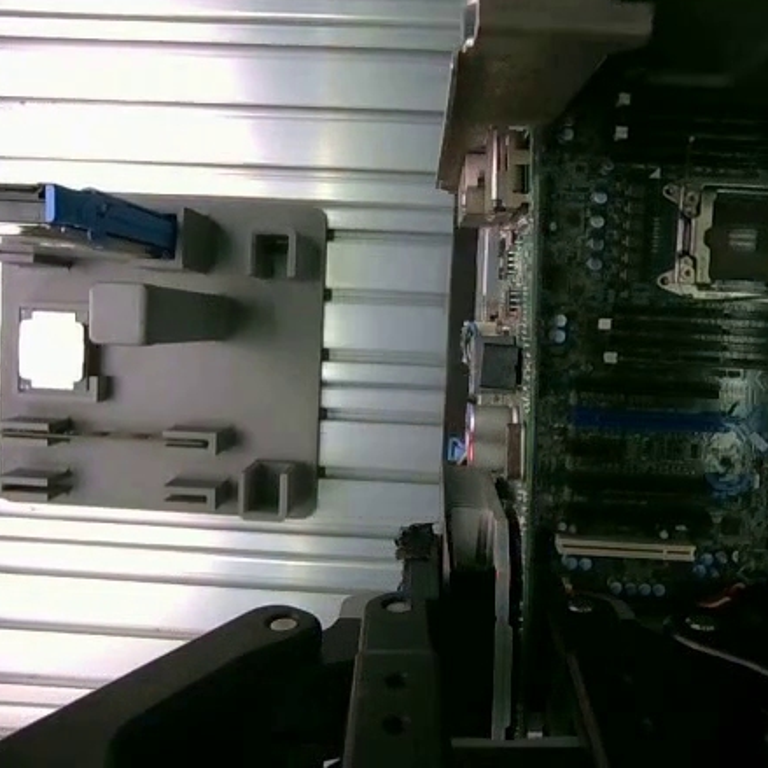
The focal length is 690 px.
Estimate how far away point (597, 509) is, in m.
0.437
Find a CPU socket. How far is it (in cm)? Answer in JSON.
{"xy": [744, 233], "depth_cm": 42.3}
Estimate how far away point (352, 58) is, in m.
0.446
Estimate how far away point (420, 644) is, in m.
0.096
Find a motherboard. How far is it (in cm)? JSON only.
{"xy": [737, 268], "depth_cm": 42.4}
